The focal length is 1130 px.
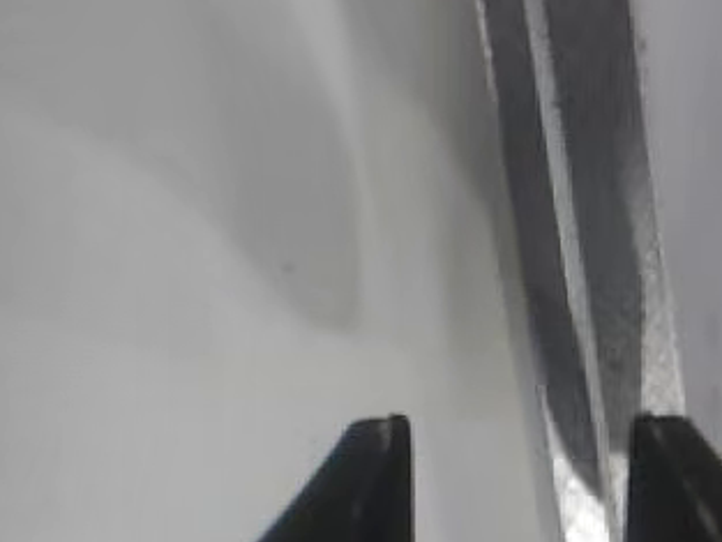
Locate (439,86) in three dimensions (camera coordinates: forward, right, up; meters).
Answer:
(0.127, 0.009, 0.021)

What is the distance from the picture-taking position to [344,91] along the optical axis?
0.128 meters

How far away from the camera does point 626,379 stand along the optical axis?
134 mm

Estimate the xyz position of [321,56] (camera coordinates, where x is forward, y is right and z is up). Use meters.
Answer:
(0.127, -0.004, 0.024)

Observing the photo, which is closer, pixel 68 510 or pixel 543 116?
pixel 543 116

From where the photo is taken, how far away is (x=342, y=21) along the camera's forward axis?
0.412 feet

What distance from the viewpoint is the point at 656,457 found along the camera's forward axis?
10.4cm

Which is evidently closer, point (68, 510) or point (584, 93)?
point (584, 93)

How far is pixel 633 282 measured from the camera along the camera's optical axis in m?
0.130

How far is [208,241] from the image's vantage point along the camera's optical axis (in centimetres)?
13.6

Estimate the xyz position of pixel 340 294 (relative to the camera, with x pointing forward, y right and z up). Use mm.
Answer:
(137, -2, -3)

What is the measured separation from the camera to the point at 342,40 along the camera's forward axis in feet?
0.415

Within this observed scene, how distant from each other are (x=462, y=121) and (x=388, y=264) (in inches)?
0.77

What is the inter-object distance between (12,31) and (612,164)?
0.068 metres

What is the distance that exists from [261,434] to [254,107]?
0.041 m

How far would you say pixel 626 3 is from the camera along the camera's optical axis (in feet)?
0.393

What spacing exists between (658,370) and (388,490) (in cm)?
4.7

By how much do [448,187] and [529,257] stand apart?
0.041 ft

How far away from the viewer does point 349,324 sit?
0.138m
